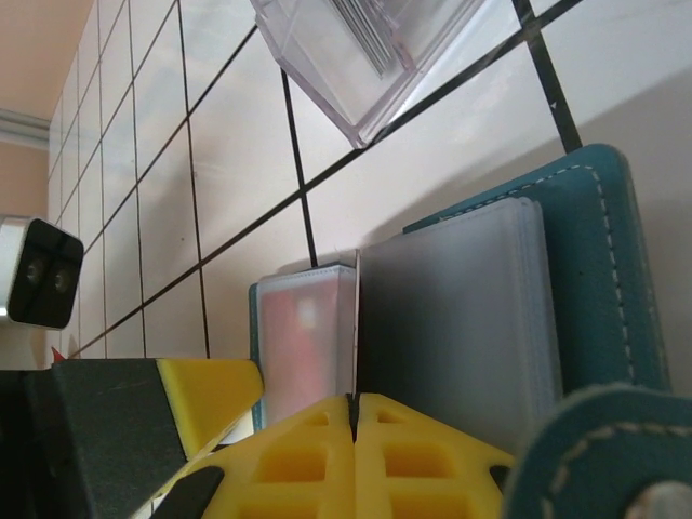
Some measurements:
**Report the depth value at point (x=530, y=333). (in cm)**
Roughly 8.2 centimetres.

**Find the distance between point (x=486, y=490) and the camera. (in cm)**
Roughly 5.7 centimetres.

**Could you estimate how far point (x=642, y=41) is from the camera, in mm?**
Roughly 92 millimetres.

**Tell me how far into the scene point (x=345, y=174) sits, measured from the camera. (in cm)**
Roughly 16.0 centimetres.

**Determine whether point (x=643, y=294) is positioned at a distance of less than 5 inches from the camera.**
Yes.

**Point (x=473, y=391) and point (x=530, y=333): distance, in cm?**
Roughly 1.8 centimetres.

